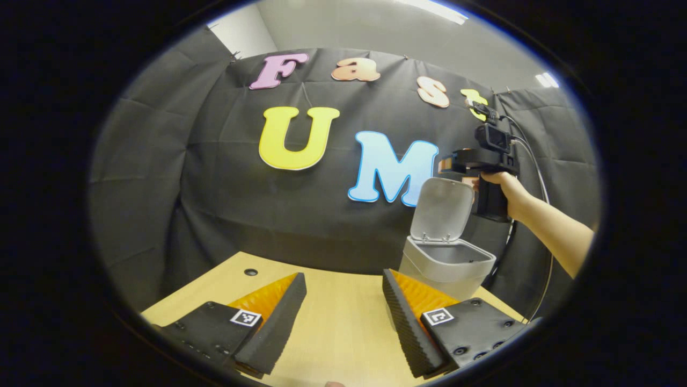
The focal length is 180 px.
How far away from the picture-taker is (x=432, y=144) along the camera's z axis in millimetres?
675

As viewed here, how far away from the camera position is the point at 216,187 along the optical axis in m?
0.660

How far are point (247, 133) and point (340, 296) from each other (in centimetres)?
84.6

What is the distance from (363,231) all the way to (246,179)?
22.42 inches

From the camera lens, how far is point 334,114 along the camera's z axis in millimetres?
644

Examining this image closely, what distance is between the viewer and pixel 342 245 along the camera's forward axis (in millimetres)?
713

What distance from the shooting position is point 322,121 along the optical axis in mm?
646

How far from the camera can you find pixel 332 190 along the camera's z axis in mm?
683

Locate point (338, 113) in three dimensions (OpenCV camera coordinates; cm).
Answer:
(-1.1, -41.1, 64.8)

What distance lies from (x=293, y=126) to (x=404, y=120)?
494 mm

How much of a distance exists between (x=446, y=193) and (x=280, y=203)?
61.6 cm

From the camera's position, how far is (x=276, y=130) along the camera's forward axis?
25.19 inches

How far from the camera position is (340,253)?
718 millimetres

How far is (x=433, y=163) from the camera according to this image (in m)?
0.685

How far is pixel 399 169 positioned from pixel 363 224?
300 mm

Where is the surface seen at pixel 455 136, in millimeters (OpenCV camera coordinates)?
(593, -365, 690)

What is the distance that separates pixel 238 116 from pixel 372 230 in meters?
0.866

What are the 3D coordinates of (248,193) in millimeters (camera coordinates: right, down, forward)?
(-406, -26, 670)
